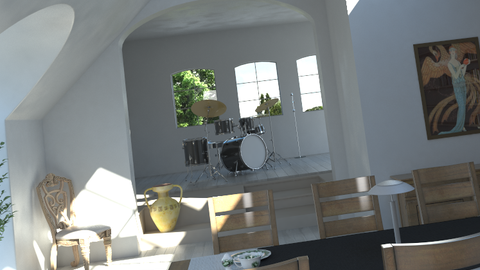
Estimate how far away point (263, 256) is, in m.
3.232
